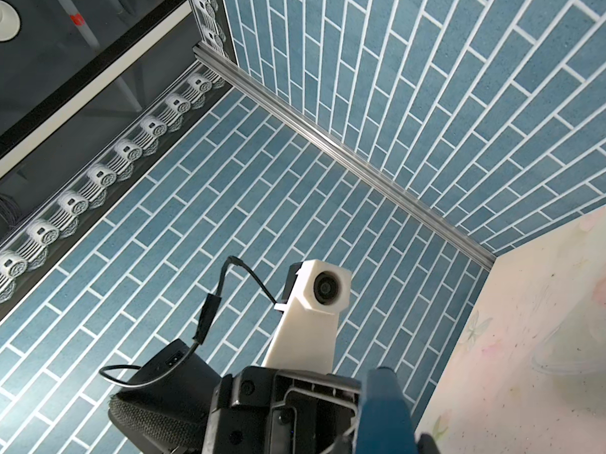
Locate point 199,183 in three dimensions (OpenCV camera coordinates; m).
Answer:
(-0.235, -0.093, 0.910)

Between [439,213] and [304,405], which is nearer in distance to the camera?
[304,405]

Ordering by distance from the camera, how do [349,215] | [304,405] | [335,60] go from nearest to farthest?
[304,405], [335,60], [349,215]

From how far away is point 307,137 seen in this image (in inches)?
37.42

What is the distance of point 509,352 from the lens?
50.4cm

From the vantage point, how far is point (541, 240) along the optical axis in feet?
2.036

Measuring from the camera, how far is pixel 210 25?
92.1 cm

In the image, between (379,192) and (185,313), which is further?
(379,192)

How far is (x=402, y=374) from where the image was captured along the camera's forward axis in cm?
75.8

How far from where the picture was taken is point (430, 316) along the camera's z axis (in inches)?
31.57

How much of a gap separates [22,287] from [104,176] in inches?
10.45

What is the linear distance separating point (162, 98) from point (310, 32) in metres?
0.458

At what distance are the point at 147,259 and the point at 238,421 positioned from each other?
29.21 inches

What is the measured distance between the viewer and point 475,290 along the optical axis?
820 millimetres

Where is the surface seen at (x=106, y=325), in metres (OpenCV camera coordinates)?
(-0.394, 0.199, 0.804)

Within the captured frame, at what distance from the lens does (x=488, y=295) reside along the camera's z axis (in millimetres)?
709

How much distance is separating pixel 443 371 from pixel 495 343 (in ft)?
0.763

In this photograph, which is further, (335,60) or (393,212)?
(393,212)

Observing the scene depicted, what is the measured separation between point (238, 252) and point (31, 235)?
1.353ft

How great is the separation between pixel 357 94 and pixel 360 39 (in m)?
0.123

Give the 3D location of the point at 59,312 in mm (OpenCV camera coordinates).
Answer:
(-482, 171, 815)

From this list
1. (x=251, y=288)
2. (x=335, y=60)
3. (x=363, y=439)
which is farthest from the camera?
(x=251, y=288)

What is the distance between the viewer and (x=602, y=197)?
1.609 ft
